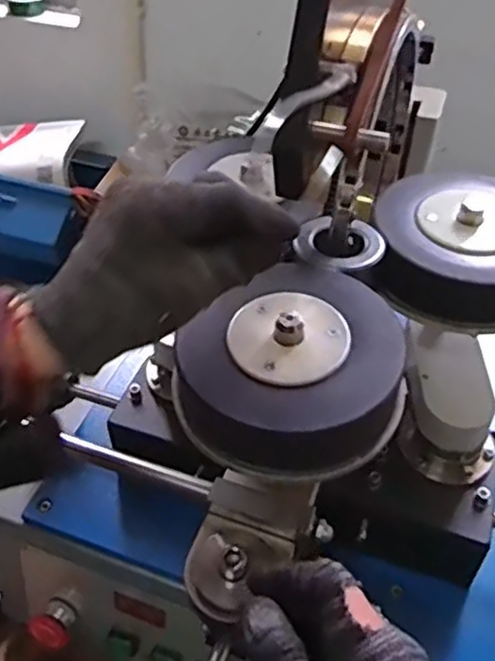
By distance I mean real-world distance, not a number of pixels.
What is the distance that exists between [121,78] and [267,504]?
0.803m

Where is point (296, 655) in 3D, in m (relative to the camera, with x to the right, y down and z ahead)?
(0.022, 0.143, 0.304)

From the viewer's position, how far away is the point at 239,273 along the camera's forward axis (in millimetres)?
345

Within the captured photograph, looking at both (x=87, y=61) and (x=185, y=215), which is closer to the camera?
(x=185, y=215)

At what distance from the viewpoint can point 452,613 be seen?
0.513m

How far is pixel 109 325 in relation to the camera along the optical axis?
310mm

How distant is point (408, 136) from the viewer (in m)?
0.641

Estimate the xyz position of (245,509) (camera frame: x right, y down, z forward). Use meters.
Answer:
(-0.002, 0.115, 0.438)

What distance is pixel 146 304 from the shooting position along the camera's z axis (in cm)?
30.9

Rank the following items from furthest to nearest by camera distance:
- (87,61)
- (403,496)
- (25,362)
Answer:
(87,61), (403,496), (25,362)

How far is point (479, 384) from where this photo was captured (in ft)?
1.652

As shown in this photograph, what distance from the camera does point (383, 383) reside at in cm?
37.3

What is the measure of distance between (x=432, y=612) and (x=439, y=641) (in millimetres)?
21

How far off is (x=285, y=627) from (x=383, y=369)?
0.143 m

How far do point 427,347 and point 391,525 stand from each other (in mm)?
146

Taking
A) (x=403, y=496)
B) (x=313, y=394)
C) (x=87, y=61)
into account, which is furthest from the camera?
(x=87, y=61)

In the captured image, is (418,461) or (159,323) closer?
(159,323)

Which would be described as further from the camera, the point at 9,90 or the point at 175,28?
the point at 175,28

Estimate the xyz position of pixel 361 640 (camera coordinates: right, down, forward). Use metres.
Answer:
(0.049, 0.134, 0.298)

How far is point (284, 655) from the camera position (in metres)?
0.302

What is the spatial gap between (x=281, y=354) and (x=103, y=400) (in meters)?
0.248

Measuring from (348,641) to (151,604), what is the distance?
306 mm

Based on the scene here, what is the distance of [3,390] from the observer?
312 millimetres
